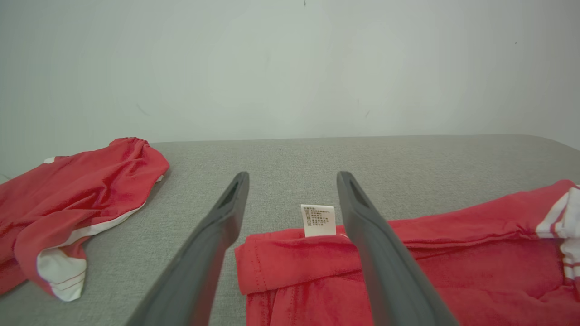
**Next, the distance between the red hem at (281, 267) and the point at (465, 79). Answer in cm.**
66.0 cm.

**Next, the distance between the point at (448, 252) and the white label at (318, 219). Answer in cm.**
12.1 cm.

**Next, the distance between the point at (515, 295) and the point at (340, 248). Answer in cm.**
12.8 cm.

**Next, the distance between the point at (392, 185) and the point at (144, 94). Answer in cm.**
54.1 cm.

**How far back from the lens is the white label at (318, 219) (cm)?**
17.4 cm.

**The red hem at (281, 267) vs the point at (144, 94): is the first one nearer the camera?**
Yes.

